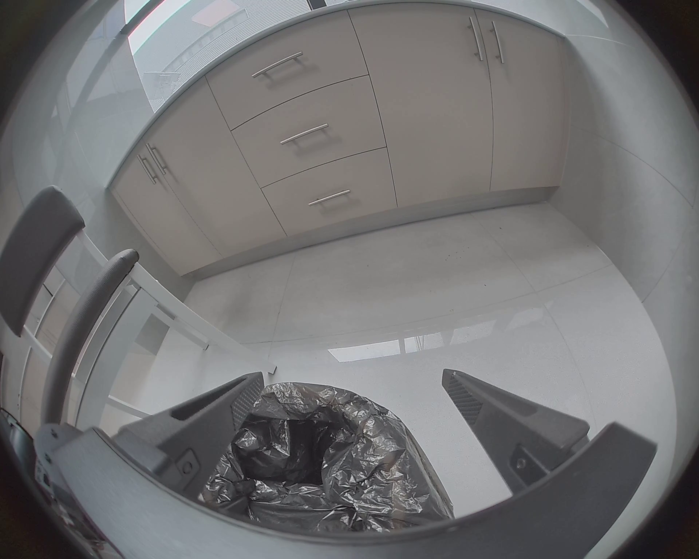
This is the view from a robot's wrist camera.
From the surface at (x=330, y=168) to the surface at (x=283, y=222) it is 27.8 centimetres.
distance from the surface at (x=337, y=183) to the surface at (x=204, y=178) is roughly 50.1 centimetres
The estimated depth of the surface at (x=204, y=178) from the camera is 53.2 centimetres.
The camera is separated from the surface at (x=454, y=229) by 66.8 centimetres.
